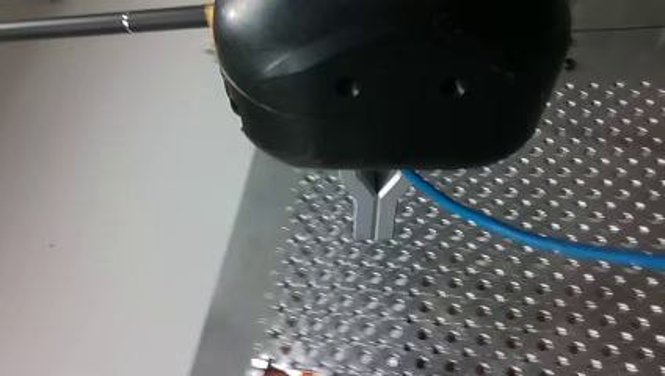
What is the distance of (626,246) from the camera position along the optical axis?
34.3 centimetres

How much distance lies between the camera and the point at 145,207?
46.6 centimetres

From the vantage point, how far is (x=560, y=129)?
0.404 m

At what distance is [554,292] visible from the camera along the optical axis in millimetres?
338

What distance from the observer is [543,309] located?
1.096 feet

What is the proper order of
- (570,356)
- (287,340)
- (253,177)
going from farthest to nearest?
1. (253,177)
2. (287,340)
3. (570,356)

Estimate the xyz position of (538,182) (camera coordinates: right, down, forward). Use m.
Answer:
(0.160, -0.016, 0.382)

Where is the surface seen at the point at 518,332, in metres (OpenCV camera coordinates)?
(0.124, 0.090, 0.330)

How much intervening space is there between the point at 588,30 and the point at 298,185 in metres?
0.308

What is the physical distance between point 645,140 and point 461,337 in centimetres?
22.0

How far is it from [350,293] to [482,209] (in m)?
0.125

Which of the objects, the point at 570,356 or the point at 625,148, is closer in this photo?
the point at 570,356

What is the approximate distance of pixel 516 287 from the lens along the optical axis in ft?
1.141

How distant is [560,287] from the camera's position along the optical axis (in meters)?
0.339

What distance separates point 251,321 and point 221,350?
31 millimetres

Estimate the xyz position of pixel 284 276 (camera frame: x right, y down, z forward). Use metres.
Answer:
(-0.042, 0.059, 0.379)

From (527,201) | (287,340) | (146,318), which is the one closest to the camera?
(287,340)

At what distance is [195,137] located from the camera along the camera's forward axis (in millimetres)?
499

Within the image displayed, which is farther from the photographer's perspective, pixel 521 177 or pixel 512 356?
pixel 521 177

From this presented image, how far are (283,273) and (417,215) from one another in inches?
4.65

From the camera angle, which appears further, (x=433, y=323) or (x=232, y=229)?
(x=232, y=229)

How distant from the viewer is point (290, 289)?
0.373 m

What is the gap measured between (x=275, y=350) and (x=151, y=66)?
40.0 cm
